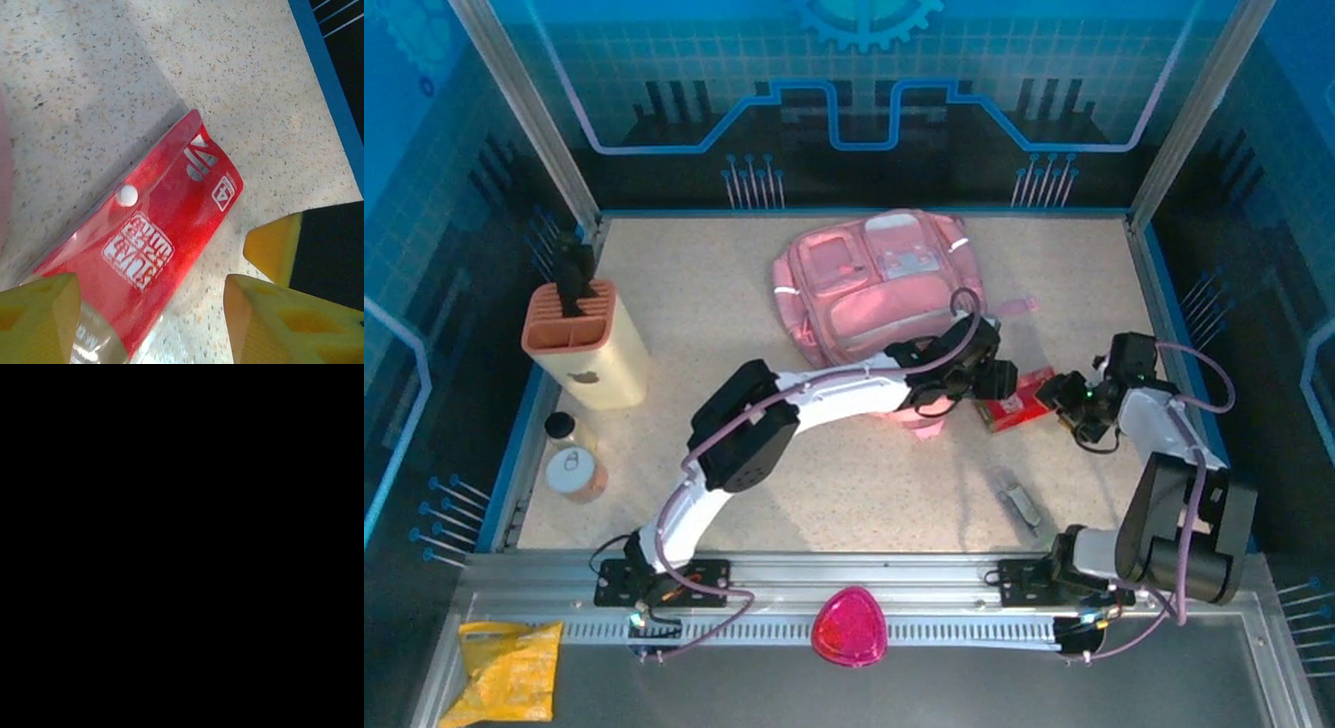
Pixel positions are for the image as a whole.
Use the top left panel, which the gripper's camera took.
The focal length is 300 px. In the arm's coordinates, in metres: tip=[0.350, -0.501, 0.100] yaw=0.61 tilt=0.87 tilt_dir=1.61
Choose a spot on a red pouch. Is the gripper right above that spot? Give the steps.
Red pouch: at (147, 243)
Going straight down, the gripper lands at: (70, 273)
Error right in the image ≈ 0.042 m
Error up in the image ≈ 0.017 m
Image right, in the arm's axes = (cos(yaw), sin(yaw)) = (cos(0.61), sin(0.61)) = (0.820, 0.573)
Image up, in the arm's axes = (-sin(yaw), cos(yaw)) = (-0.573, 0.820)
Move = error right * image right + error up * image up = 0.042 * (0.820, 0.573) + 0.017 * (-0.573, 0.820) = (0.025, 0.038) m
Target = tip + move = (0.350, -0.501) + (0.025, 0.038) = (0.375, -0.463) m
Length of the move = sqrt(0.025^2 + 0.038^2) = 0.045 m
Lined up (within 0.02 m)? 0.045 >= 0.02, so no
